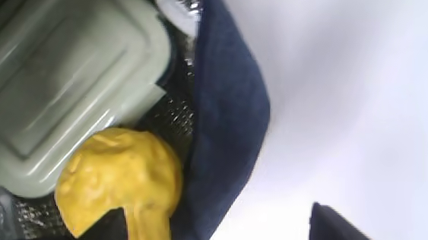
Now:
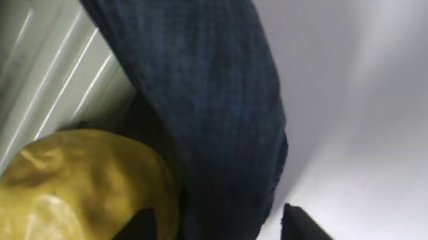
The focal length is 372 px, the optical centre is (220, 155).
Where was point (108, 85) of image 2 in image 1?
[146, 103]
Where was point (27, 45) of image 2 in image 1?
[89, 72]
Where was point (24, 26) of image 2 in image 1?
[88, 59]
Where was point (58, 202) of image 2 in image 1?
[135, 168]
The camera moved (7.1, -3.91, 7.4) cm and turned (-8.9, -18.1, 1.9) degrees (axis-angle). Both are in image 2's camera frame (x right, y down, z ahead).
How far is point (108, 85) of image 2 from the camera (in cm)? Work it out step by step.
Same point in image 1: (146, 103)
Lens distortion: small
Corrected for the turn = (146, 103) rotated by (8.9, 18.1, -1.9) degrees = (262, 44)
Parallax in x = 262 - 108 = 154 px
Pixels from centre = 262 - 220 = 42 px
Depth = (focal length * move right - pixels from centre * move ahead) / parallax = (372 * 7.1 - 42 * 7.4) / 154 = (2641.2 - 310.8) / 154 = 2330.4 / 154 = 15.1 cm
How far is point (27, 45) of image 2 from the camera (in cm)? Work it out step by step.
Same point in image 1: (89, 72)
Lens distortion: small
Corrected for the turn = (89, 72) rotated by (8.9, 18.1, -1.9) degrees = (205, 18)
Parallax in x = 205 - 27 = 178 px
Pixels from centre = 205 - 220 = -15 px
Depth = (focal length * move right - pixels from centre * move ahead) / parallax = (372 * 7.1 - (-15) * 7.4) / 178 = (2641.2 - (-111)) / 178 = 2752.2 / 178 = 15.5 cm
